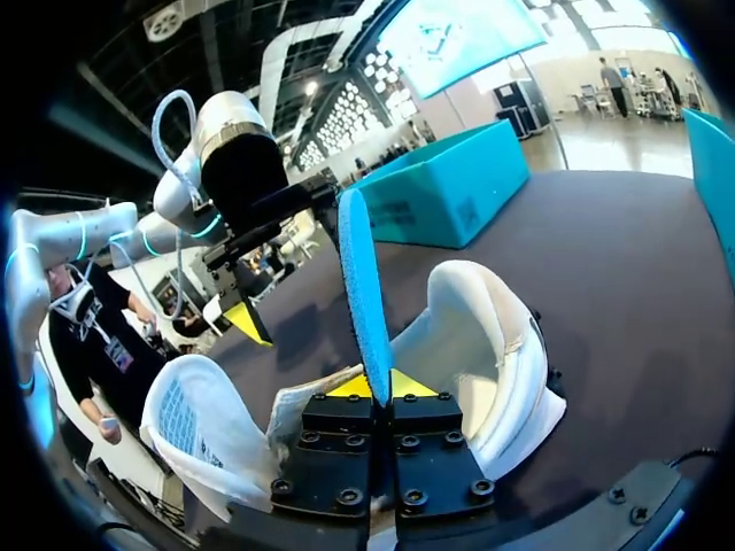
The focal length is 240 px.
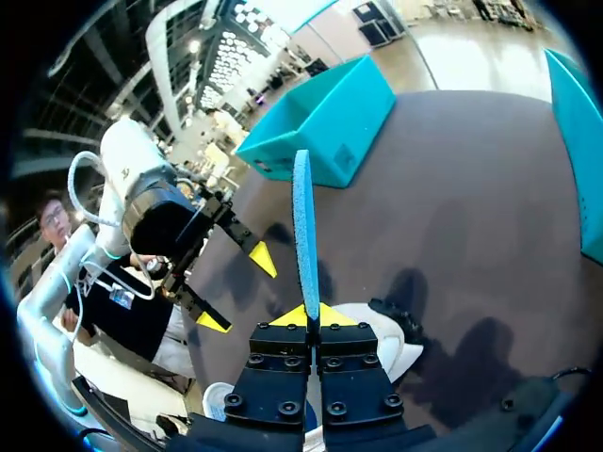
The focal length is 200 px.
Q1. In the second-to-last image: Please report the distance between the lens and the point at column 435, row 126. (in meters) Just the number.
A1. 4.65

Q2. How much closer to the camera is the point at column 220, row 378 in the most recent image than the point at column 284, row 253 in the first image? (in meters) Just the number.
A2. 2.38

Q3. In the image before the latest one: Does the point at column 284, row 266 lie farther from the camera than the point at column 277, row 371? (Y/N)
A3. Y.

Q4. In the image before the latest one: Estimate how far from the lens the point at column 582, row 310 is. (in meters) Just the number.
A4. 0.16

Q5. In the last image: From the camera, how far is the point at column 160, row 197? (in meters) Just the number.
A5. 0.14

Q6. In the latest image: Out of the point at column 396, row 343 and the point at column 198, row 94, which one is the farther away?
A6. point at column 198, row 94

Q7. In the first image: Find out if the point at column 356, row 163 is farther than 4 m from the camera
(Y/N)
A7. Y.

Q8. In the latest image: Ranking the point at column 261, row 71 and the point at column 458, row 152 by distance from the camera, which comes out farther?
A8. point at column 261, row 71

